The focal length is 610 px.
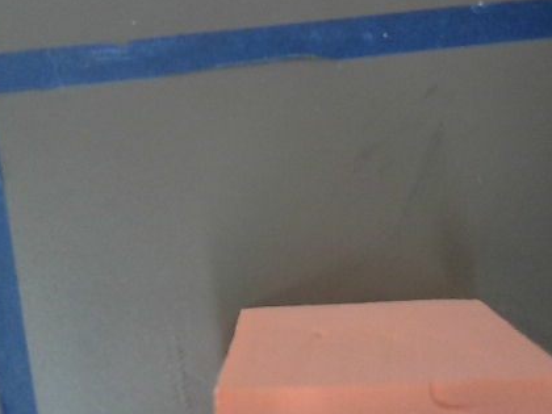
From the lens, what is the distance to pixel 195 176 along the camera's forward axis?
15.9cm

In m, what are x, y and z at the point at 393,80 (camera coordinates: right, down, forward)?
(0.030, -0.032, 0.155)

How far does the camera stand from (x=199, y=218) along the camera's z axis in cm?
15.9

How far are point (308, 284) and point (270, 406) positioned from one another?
61 mm

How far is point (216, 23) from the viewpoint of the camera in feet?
0.512

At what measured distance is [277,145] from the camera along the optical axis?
0.515 feet

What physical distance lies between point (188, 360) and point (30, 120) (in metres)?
0.074

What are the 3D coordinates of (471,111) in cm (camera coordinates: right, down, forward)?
(4.9, -2.4, 15.4)

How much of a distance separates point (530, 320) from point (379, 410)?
77 mm

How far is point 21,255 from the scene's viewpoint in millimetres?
162

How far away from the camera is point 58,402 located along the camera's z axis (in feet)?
0.538

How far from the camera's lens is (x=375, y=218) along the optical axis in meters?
0.157

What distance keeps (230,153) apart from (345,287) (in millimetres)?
46

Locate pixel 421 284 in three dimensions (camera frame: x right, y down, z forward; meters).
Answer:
(0.038, 0.020, 0.158)

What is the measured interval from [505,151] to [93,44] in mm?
107

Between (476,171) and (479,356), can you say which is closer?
(479,356)

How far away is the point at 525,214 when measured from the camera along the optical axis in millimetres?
155

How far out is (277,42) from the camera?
0.510 ft
